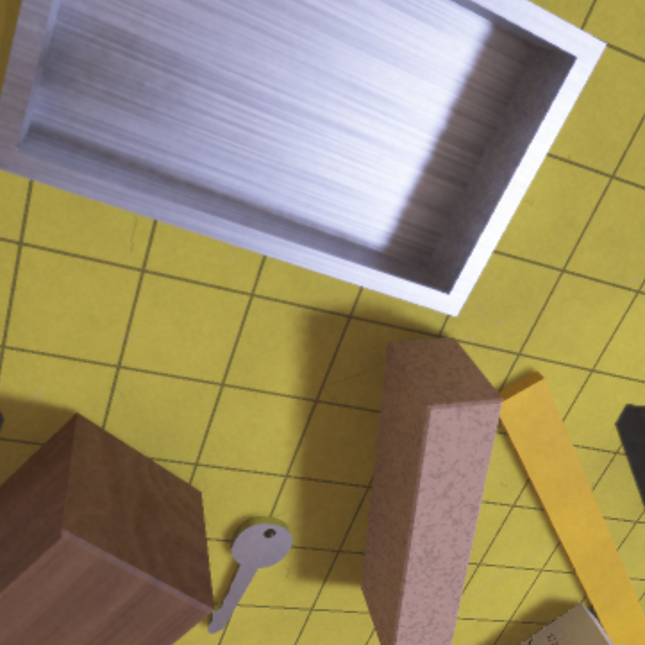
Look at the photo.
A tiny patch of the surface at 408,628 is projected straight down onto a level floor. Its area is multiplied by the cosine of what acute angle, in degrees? approximately 1°
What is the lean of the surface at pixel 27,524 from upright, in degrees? approximately 0°
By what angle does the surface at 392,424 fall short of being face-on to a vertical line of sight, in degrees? approximately 90°
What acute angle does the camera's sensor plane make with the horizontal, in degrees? approximately 31°
